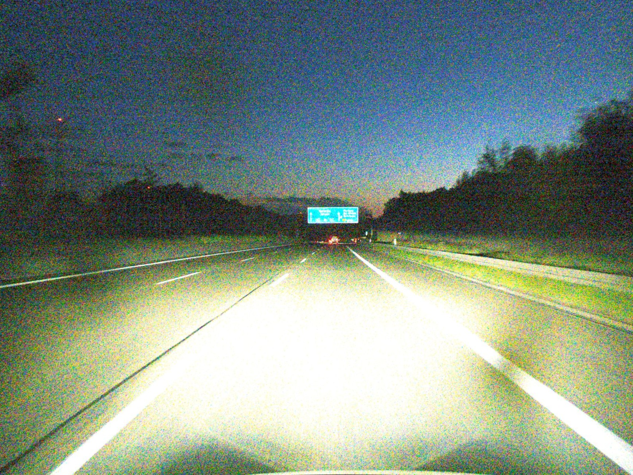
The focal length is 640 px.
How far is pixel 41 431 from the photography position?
5.04 m

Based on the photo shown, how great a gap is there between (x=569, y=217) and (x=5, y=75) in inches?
805

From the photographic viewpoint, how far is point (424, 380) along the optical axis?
268 inches

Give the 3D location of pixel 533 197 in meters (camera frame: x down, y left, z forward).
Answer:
(-1.60, -9.11, 26.38)

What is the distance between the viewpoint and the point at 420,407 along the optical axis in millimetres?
5770

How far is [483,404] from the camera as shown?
5.93 metres

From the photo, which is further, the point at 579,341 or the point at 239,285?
the point at 239,285

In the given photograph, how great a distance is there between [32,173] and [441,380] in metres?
21.7

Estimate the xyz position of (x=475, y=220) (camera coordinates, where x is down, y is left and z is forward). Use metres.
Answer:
(-0.98, -9.39, 37.36)

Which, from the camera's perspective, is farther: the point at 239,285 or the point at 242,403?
the point at 239,285

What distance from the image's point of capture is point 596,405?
19.5 ft

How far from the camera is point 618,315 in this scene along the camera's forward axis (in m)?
11.8

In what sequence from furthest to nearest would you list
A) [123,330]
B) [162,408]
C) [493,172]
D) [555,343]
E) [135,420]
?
[493,172] > [123,330] > [555,343] > [162,408] > [135,420]

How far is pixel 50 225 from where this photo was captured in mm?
25097

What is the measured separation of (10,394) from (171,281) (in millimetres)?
14653

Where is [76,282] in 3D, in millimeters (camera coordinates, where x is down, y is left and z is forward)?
(1290, 7296, 19740)

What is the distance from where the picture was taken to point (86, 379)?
267 inches

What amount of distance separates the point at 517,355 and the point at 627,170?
11.9m

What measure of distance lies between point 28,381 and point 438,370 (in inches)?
174

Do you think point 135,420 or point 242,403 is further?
point 242,403

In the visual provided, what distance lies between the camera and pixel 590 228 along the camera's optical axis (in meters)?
20.6

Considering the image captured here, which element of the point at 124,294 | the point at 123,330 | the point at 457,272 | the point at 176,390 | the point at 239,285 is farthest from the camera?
the point at 457,272

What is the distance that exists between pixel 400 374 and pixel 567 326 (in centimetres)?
530
